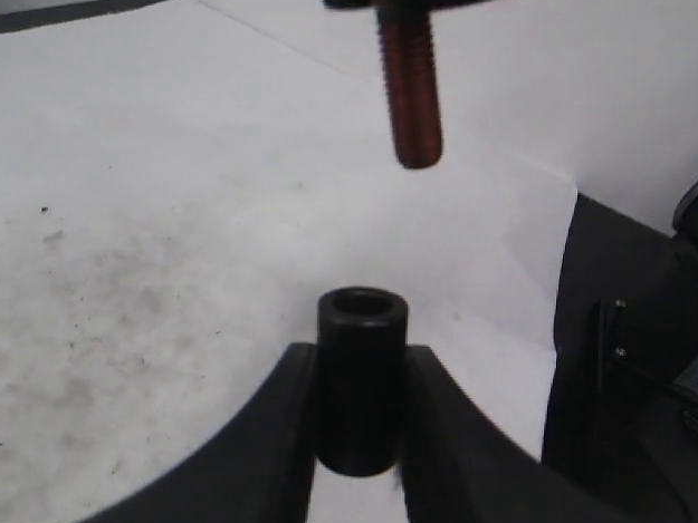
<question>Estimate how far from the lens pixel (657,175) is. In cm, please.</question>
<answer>I'd estimate 63.1cm.</answer>
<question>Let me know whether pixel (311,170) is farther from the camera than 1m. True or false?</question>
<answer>false</answer>
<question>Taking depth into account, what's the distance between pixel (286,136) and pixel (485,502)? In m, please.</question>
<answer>They're about 0.530m apart.</answer>
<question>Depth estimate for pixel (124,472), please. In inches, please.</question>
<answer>Roughly 10.5in.</answer>
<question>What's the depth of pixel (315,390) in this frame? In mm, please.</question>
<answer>Its depth is about 108mm.</answer>
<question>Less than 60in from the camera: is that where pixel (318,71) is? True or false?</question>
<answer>true</answer>
